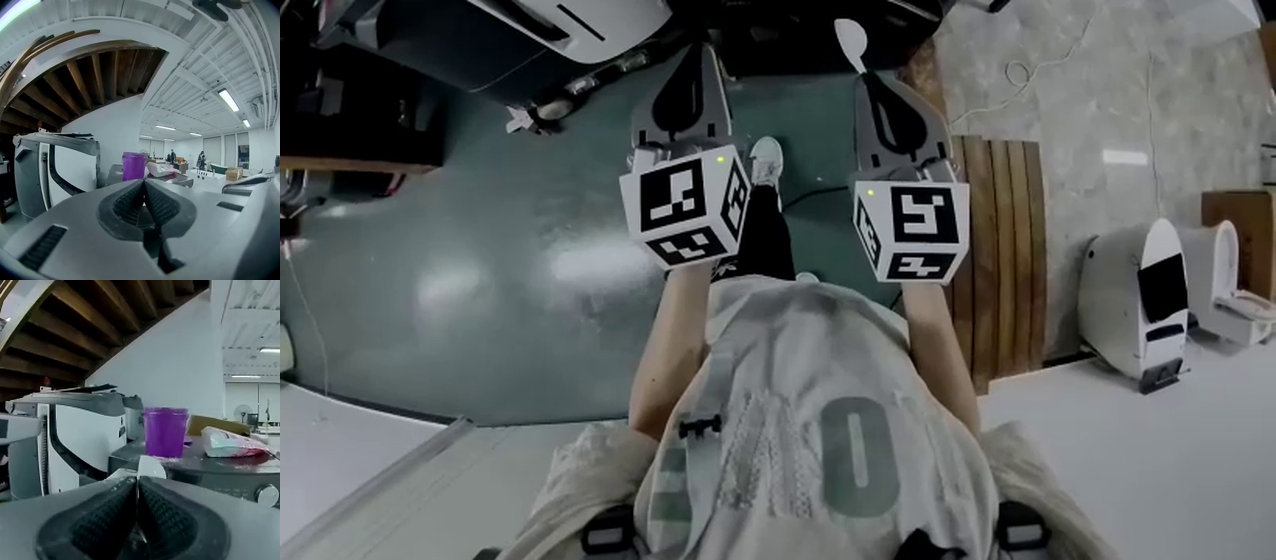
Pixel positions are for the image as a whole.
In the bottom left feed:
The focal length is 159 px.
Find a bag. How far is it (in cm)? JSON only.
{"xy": [235, 443], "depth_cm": 49.3}
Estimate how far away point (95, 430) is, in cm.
73.7
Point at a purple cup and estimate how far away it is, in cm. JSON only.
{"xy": [166, 431], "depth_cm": 51.7}
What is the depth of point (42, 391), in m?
0.97
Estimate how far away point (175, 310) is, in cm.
179.0
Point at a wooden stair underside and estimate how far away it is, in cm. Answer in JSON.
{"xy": [119, 295], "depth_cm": 133.7}
